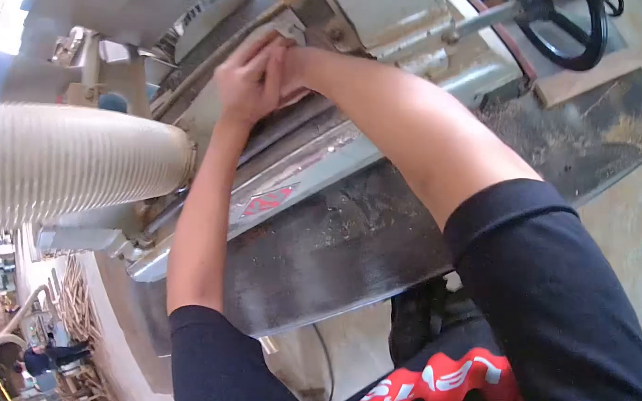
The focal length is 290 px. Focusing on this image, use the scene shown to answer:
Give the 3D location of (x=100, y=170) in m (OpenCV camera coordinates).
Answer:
(-0.315, -0.048, 0.322)

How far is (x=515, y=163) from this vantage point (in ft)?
0.464

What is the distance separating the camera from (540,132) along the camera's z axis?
1.335 ft

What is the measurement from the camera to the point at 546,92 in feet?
1.237

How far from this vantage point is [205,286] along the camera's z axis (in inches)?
11.13

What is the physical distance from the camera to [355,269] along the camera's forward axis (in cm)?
55.4

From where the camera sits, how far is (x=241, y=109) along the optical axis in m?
0.343

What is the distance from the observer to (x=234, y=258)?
0.670 metres

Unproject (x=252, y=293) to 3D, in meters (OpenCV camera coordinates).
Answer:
(-0.164, 0.220, 0.647)

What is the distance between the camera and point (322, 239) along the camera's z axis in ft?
1.900

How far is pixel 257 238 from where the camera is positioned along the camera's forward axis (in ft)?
2.101
